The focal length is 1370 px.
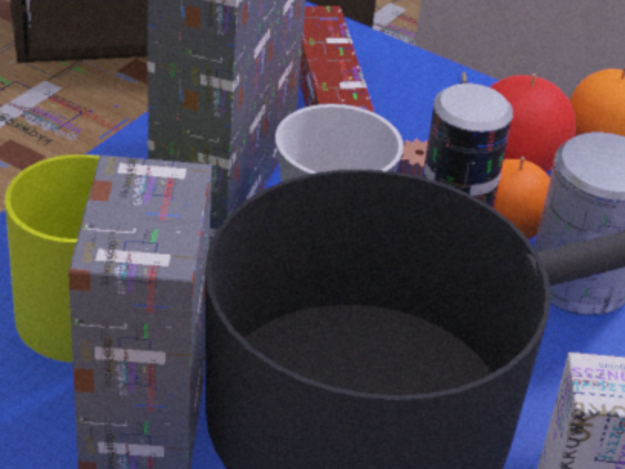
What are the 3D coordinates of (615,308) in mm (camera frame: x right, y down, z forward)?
(211, 52, 948)

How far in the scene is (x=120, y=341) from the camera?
724 millimetres

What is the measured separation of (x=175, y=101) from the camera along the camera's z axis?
90.0 centimetres

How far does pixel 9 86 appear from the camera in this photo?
2202 mm

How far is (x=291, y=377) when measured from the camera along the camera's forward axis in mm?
724

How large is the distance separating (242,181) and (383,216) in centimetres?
12.4

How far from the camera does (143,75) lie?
2256 millimetres

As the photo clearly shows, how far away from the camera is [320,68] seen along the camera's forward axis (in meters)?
1.098

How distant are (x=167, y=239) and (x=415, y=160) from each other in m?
0.362

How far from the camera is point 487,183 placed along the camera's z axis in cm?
91.8

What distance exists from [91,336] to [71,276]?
0.136 feet

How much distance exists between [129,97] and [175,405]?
4.923ft

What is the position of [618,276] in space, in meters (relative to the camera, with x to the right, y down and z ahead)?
(0.208, 0.029, 0.925)

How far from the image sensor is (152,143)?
927mm
